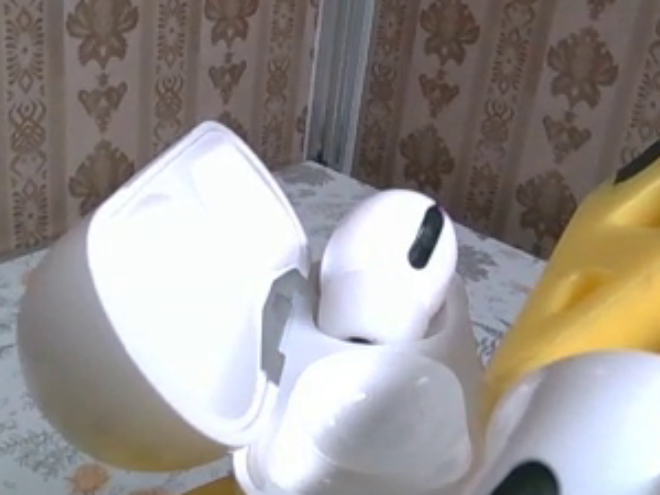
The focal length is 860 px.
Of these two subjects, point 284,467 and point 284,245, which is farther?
point 284,245

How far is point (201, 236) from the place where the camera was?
7.7 centimetres

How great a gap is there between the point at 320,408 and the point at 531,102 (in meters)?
0.76

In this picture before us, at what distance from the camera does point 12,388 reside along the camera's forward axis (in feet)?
1.70

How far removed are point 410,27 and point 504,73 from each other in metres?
0.12

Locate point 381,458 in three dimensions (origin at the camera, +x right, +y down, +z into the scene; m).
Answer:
(0.004, 0.016, 0.067)

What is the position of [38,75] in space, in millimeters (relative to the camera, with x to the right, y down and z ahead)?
(-222, -131, 652)

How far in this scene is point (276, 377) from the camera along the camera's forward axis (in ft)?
0.24

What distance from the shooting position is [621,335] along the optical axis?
0.201 ft

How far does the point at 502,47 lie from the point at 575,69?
75 mm

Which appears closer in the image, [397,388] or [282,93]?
[397,388]

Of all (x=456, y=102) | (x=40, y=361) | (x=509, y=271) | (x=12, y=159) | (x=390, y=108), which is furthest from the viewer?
(x=390, y=108)

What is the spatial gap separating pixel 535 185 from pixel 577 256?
761 millimetres

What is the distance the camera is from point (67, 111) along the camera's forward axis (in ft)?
2.25

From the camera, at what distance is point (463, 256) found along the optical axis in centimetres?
74.2

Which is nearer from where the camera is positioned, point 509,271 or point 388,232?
point 388,232

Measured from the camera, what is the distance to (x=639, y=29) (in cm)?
70.4

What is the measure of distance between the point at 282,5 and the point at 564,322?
80.7cm

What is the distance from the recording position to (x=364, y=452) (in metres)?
0.07

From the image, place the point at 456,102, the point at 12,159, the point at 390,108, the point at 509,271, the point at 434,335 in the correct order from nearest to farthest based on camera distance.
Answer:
the point at 434,335 → the point at 12,159 → the point at 509,271 → the point at 456,102 → the point at 390,108

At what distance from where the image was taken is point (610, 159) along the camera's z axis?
754 millimetres

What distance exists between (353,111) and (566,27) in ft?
0.84

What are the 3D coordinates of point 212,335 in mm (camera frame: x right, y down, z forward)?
(-9, 7, 68)
